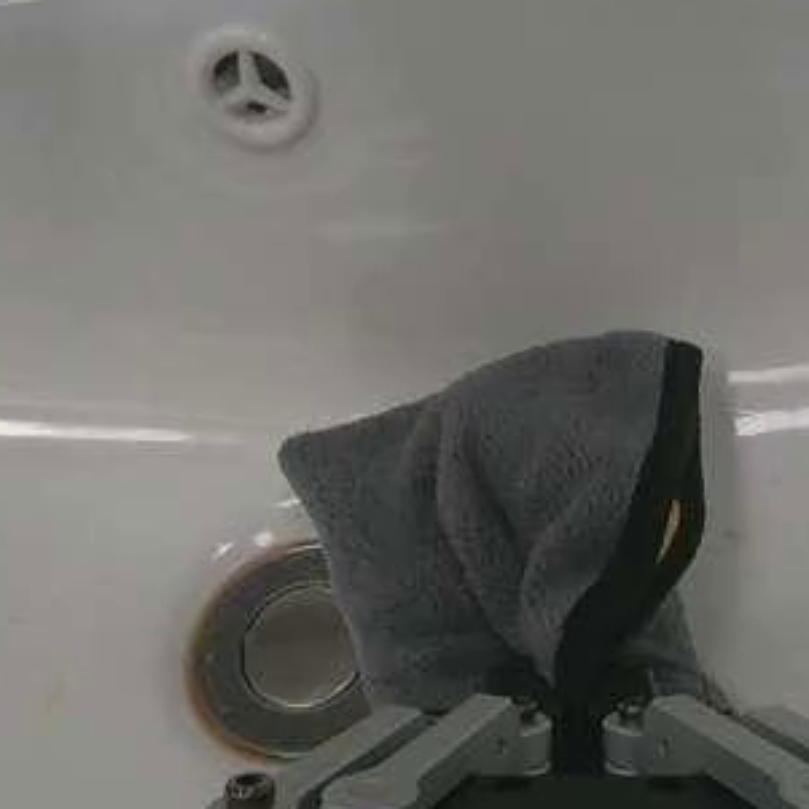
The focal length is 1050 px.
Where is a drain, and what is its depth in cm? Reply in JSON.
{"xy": [259, 92], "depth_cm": 24.4}
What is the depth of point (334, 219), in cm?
26.8
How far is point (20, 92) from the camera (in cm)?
24.7
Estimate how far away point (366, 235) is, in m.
0.270
